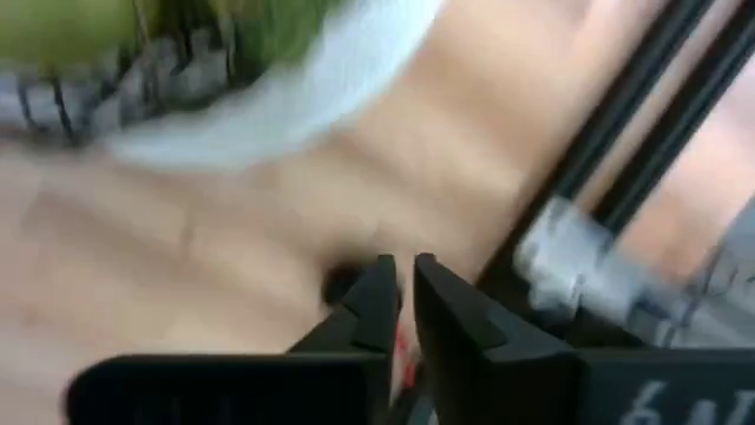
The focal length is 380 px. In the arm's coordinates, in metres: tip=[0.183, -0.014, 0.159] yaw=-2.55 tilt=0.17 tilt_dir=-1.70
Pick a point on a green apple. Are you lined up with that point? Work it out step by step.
Green apple: at (59, 33)
Spot straight below the gripper: (362, 180)
Offset right in the picture: about -0.133 m
Offset up in the picture: about 0.077 m
Picture right, in the arm's axes = (cos(yaw), sin(yaw)) = (cos(-2.55), sin(-2.55)) = (-0.830, -0.558)
Picture up, in the arm's axes = (-sin(yaw), cos(yaw)) = (0.558, -0.830)
Move = offset right * picture right + offset up * picture up = -0.133 * (-0.830, -0.558) + 0.077 * (0.558, -0.830) = (0.153, 0.010) m
New position = tip + move = (0.183, -0.014) + (0.153, 0.010) = (0.336, -0.004) m
Distance to move = sqrt(0.153^2 + 0.010^2) = 0.153 m
Lined up (within 0.02 m)? 0.153 >= 0.02, so no
